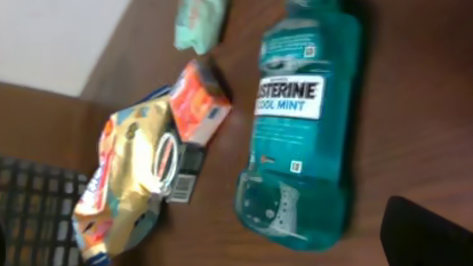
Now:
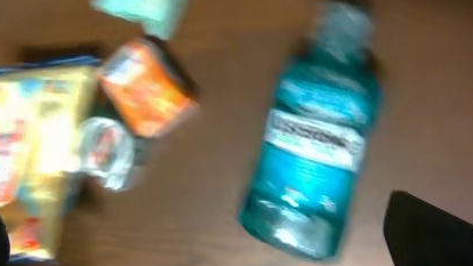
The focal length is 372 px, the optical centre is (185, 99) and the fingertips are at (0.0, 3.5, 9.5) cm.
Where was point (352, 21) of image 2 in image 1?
out of view
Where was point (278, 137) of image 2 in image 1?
[258, 106]
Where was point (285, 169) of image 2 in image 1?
[260, 138]
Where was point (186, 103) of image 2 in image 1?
[210, 101]
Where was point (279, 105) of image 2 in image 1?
[262, 75]
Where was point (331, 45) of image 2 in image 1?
out of view
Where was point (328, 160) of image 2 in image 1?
[295, 114]
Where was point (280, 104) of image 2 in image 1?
[262, 73]
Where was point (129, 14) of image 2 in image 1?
[185, 42]
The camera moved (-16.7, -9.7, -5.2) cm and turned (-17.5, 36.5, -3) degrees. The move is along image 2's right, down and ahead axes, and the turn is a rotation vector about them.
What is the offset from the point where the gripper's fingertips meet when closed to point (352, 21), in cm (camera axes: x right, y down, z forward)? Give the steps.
Match in image 1: out of view, so can't triangulate
Depth by eye ≈ 26.0 cm
Right of the camera ≈ 11.8 cm
Down from the camera ≈ -5.6 cm
Offset = (right, down, depth) − fingertips = (11.8, -5.6, 26.0) − (0.0, 3.5, 9.5) = (11.8, -9.1, 16.5) cm
Would closing now pinch that exact spot? no
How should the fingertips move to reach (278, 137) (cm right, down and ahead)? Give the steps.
Match in image 1: (258, 106)
Lens distortion: small
With the camera's turn undone = (258, 106) rotated by (17.5, -36.5, 3) degrees = (7, -22)
Shift in x = 7 − 278 = -271 px
Pixels from centre = 7 − 185 = -178 px
Depth = (focal length × move right − pixels from centre × move ahead) ÷ shift = (372 × (-16.7) − (-178) × (-5.2)) ÷ (-271) = (-6212.4 − 925.6) ÷ (-271) = -7138 ÷ (-271) = 26.3 cm
Right of the camera = (x − centre x) × depth ÷ focal length = (278 − 185) × 26.3 ÷ 372 = 6.6 cm
Down from the camera = (y − centre y) × depth ÷ focal length = (137 − 99) × 26.3 ÷ 372 = 2.7 cm
Offset = (right, down, depth) − fingertips = (6.6, 2.7, 26.3) − (0.0, 3.5, 9.5) = (6.6, -0.8, 16.8) cm
Would closing now pinch that exact spot? no
